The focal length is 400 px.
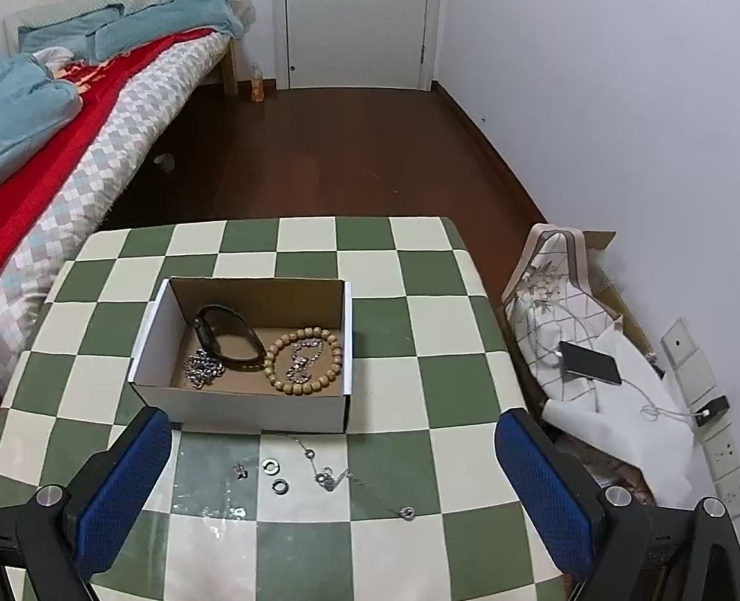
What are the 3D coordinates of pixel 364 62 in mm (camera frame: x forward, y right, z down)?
(2004, -5, -1380)

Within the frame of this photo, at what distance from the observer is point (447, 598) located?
0.794ft

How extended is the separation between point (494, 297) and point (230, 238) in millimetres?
803

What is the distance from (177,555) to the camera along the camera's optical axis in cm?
24.1

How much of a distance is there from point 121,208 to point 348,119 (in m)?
1.15

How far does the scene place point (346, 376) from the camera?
0.29m

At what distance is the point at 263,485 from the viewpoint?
0.29m

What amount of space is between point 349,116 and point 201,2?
0.97 meters

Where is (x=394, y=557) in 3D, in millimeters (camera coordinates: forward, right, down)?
(264, 24, 201)

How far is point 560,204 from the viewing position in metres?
1.12

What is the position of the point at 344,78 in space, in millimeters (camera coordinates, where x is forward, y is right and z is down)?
(2070, -126, -1307)

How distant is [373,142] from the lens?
1644 mm

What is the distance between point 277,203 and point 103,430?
1.09 metres

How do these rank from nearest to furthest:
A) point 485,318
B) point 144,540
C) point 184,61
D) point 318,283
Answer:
point 144,540
point 318,283
point 485,318
point 184,61

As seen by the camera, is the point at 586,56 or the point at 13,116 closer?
the point at 13,116

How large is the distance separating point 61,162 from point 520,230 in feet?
4.43

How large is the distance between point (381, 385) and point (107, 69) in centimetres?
151.0

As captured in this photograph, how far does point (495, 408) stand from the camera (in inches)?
14.24

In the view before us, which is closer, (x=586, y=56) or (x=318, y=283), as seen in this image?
(x=318, y=283)

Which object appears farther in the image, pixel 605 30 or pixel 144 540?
pixel 605 30

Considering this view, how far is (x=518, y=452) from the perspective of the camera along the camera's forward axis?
0.313 feet

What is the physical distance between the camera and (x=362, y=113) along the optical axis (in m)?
1.87

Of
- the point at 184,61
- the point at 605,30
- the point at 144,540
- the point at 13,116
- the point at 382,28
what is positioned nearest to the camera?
the point at 144,540
